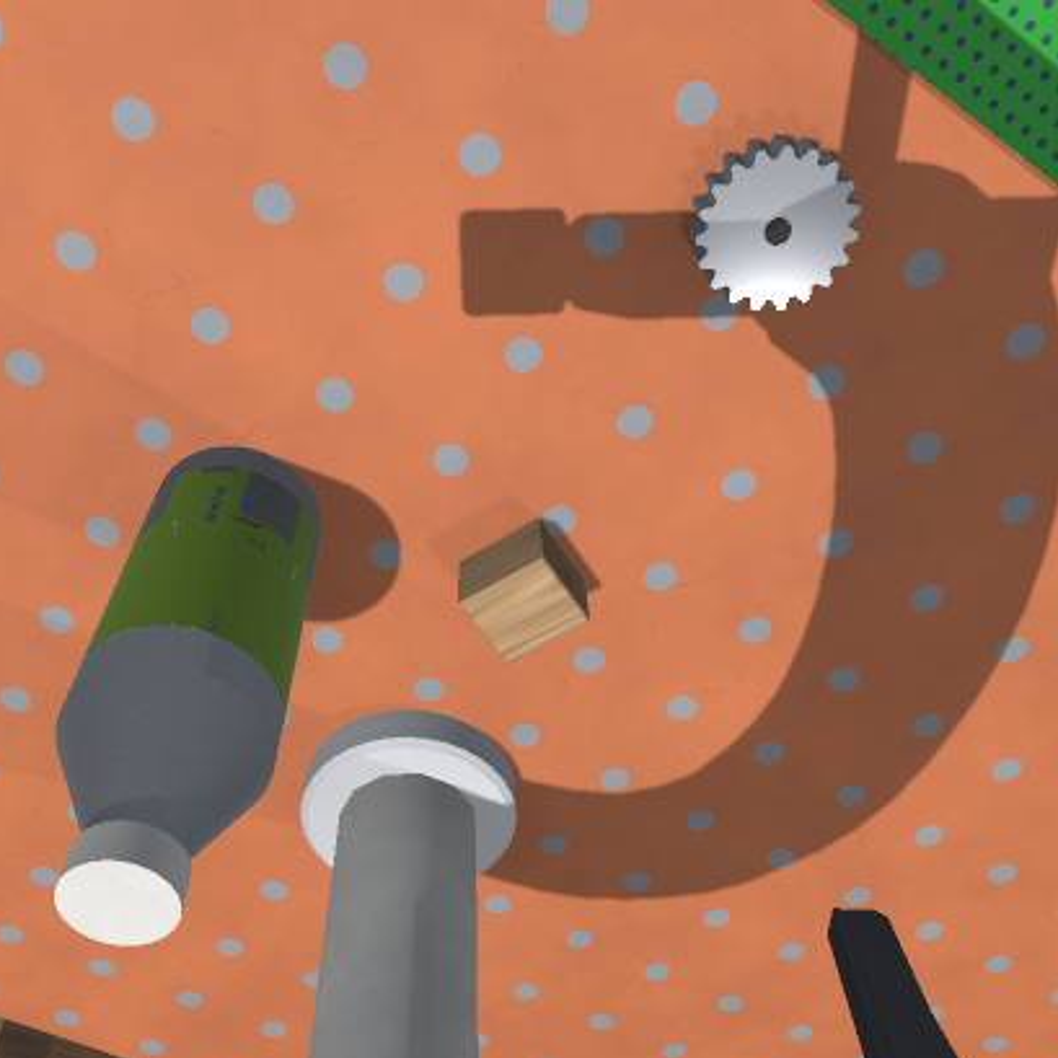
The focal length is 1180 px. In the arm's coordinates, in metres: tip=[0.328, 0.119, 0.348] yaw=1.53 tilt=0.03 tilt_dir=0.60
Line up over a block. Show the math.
Block: pixel (523, 591)
Spot straight below the gripper: (433, 190)
Offset right in the image ≈ 0.027 m
Offset up in the image ≈ -0.129 m
Image right, in the arm's axes = (cos(yaw), sin(yaw)) = (cos(1.53), sin(1.53)) = (0.041, 0.999)
Image up, in the arm's axes = (-sin(yaw), cos(yaw)) = (-0.999, 0.041)
Move = offset right × image right + offset up × image up = 0.027 × (0.041, 0.999) + (-0.129) × (-0.999, 0.041) = (0.130, 0.022) m
Target = tip + move = (0.328, 0.119) + (0.130, 0.022) = (0.458, 0.141) m
Length of the move = √(0.130² + 0.022²) = 0.132 m
Already lined up (within 0.02 m)? 0.132 ≥ 0.02, so no
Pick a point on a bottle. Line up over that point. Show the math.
Bottle: pixel (184, 686)
Spot straight below the gripper: (433, 190)
Offset right in the image ≈ -0.065 m
Offset up in the image ≈ -0.089 m
Image right, in the arm's axes = (cos(yaw), sin(yaw)) = (cos(1.53), sin(1.53)) = (0.041, 0.999)
Image up, in the arm's axes = (-sin(yaw), cos(yaw)) = (-0.999, 0.041)
Move = offset right × image right + offset up × image up = -0.065 × (0.041, 0.999) + (-0.089) × (-0.999, 0.041) = (0.086, -0.069) m
Target = tip + move = (0.328, 0.119) + (0.086, -0.069) = (0.414, 0.050) m
Length of the move = √(0.086² + (-0.069)²) = 0.110 m
Already lined up (within 0.02 m)? 0.110 ≥ 0.02, so no
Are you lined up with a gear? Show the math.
Gear: pixel (764, 197)
Spot straight below the gripper: (433, 190)
Offset right in the image ≈ 0.099 m
Offset up in the image ≈ 0.000 m
Image right, in the arm's axes = (cos(yaw), sin(yaw)) = (cos(1.53), sin(1.53)) = (0.041, 0.999)
Image up, in the arm's axes = (-sin(yaw), cos(yaw)) = (-0.999, 0.041)
Move = offset right × image right + offset up × image up = 0.099 × (0.041, 0.999) + 0.000 × (-0.999, 0.041) = (0.004, 0.099) m
Target = tip + move = (0.328, 0.119) + (0.004, 0.099) = (0.332, 0.218) m
Length of the move = √(0.004² + 0.099²) = 0.099 m
Lined up (within 0.02 m)? 0.099 ≥ 0.02, so no
